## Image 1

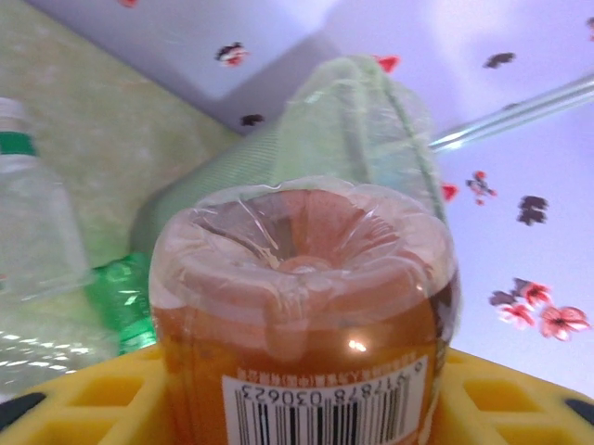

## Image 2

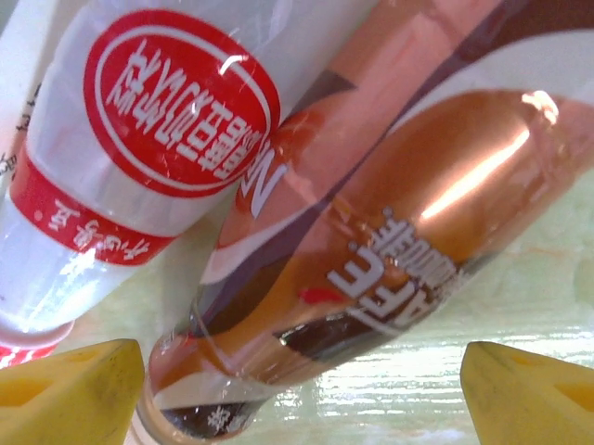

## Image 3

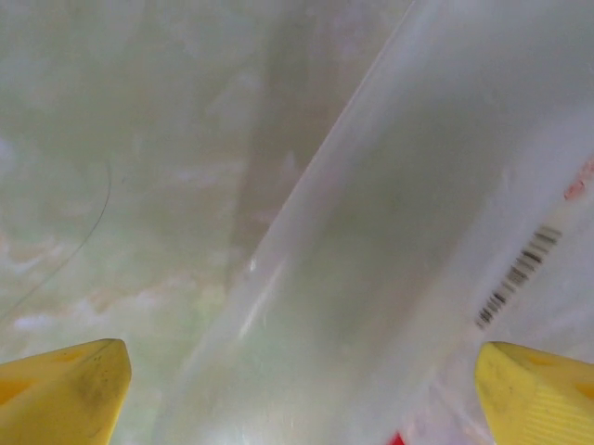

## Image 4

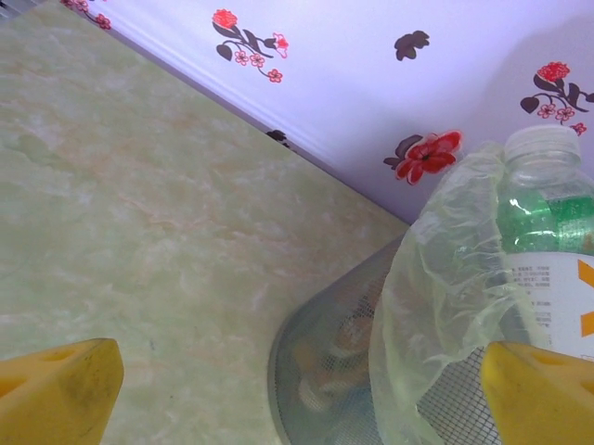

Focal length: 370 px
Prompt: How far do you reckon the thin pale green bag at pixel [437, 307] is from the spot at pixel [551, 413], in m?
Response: 0.137

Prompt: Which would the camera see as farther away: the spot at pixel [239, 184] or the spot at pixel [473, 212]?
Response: spot at pixel [239, 184]

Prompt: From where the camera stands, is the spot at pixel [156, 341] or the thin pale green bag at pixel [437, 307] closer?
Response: thin pale green bag at pixel [437, 307]

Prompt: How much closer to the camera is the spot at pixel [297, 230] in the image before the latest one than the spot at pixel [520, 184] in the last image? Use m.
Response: 0.132

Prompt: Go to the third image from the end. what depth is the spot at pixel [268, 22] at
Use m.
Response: 0.073

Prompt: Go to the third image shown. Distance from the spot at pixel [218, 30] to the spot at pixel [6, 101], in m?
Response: 0.088

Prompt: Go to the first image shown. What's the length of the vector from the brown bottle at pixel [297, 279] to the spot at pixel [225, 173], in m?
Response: 0.288

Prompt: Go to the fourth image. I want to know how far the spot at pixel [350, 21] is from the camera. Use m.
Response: 0.435

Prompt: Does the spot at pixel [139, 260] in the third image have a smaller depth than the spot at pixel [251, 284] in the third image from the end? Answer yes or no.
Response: no

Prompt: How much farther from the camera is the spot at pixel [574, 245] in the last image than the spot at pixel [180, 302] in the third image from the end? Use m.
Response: 0.108

